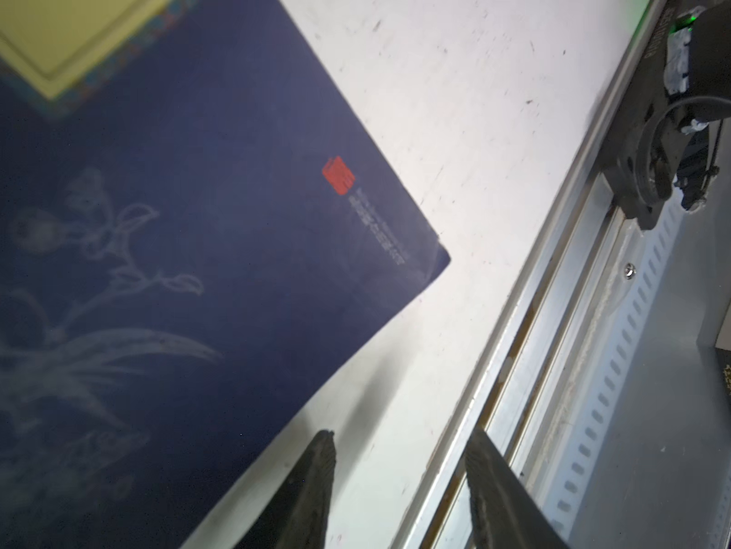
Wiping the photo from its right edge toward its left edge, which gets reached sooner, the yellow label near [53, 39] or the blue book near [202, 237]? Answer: The blue book.
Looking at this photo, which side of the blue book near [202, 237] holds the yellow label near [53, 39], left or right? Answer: Left.
